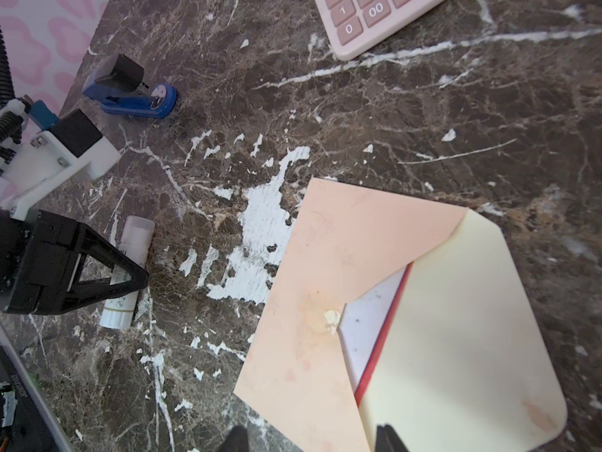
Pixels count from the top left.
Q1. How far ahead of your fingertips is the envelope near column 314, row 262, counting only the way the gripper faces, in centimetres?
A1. 12.4 cm

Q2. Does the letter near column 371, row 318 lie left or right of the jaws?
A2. right

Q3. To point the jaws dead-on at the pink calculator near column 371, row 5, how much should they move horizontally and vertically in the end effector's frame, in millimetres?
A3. right: 48 mm, up: 134 mm

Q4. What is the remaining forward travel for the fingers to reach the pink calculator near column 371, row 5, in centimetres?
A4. 21.0 cm

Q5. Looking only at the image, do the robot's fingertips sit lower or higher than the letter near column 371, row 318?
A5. lower

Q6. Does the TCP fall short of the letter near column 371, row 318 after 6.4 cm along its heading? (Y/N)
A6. Y

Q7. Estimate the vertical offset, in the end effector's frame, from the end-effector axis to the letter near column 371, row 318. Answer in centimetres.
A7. down: 3.7 cm

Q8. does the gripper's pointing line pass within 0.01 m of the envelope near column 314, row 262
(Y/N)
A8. N

